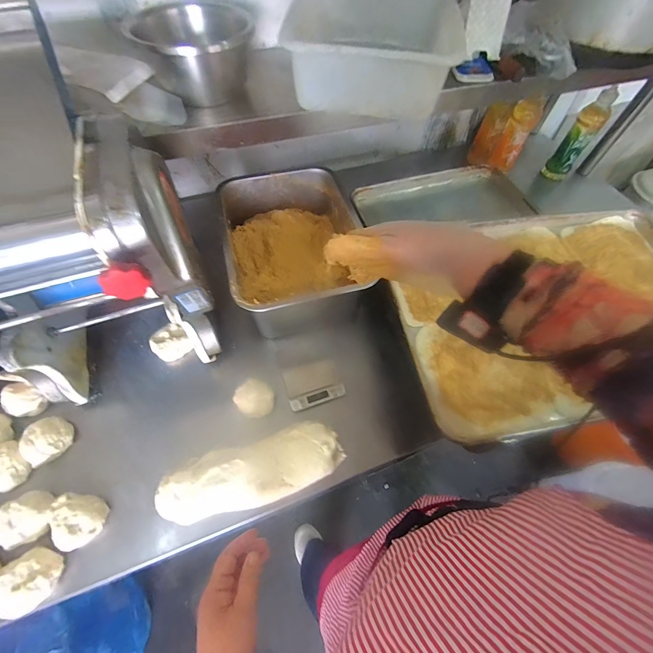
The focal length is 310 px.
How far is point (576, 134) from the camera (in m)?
0.815
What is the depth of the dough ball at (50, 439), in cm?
50.7
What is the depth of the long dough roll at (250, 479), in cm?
48.7
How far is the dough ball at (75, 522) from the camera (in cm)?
45.5
